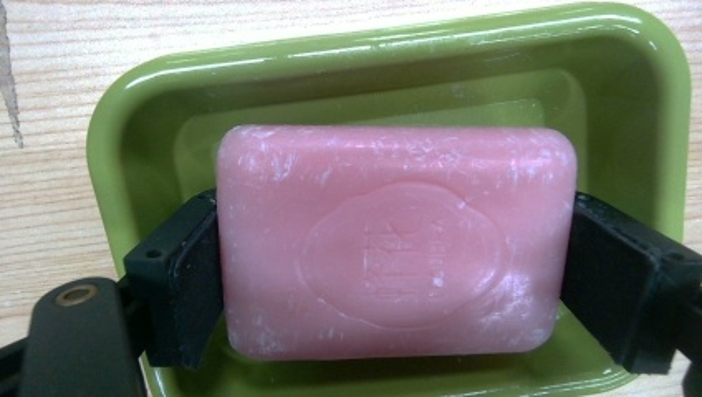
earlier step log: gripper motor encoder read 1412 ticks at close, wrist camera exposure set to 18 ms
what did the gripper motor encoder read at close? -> 1412 ticks
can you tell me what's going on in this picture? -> a gripper with black fingers is holding a pink bar of soap over a green tray on a light wood-grain surface.
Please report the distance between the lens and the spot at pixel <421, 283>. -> 7.1 cm.
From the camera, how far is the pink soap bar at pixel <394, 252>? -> 7.0 cm.
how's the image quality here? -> it's a bit soft and grainy, but well lit enough to make things out, with some shiny glare spots.
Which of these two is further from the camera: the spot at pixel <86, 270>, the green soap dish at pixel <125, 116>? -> The spot at pixel <86, 270>.
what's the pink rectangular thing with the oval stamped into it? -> it's a bar of soap.
